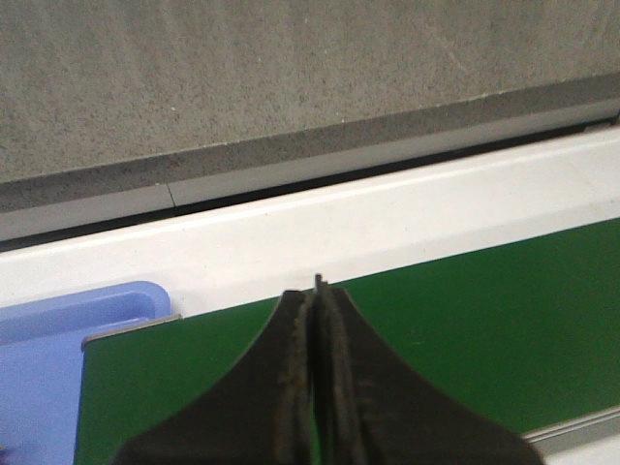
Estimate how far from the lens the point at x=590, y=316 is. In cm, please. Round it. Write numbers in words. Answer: thirty-seven centimetres
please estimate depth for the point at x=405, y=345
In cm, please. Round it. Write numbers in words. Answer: thirty-seven centimetres
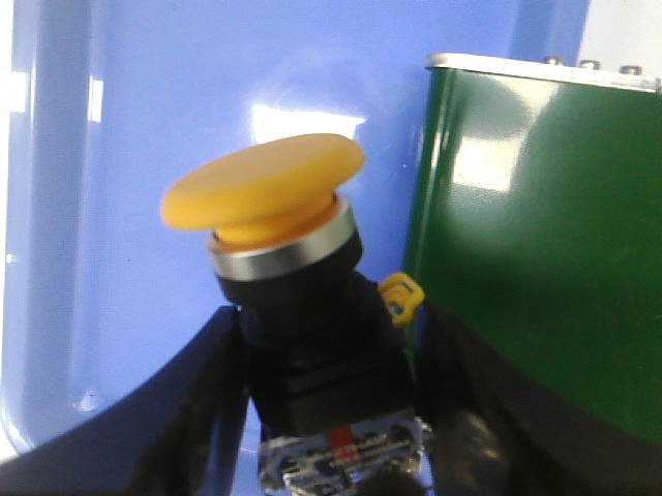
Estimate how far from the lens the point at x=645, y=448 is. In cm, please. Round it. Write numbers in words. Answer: seven centimetres
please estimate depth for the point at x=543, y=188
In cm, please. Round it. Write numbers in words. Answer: twenty centimetres
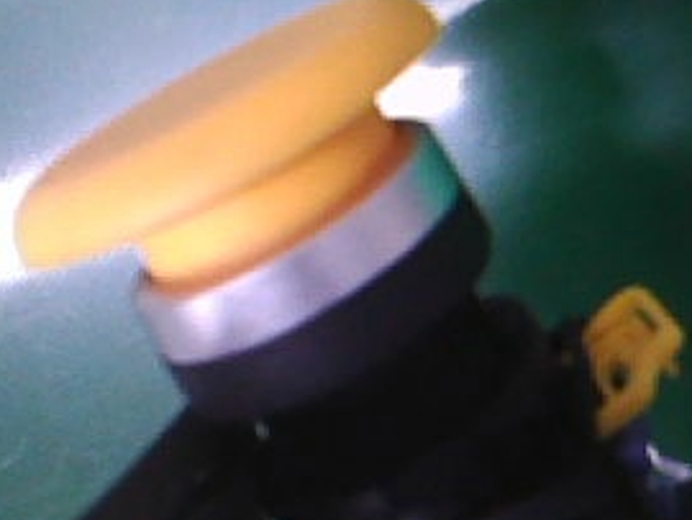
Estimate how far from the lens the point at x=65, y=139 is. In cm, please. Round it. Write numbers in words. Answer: twenty-one centimetres
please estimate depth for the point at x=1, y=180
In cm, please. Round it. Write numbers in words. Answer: twenty-one centimetres
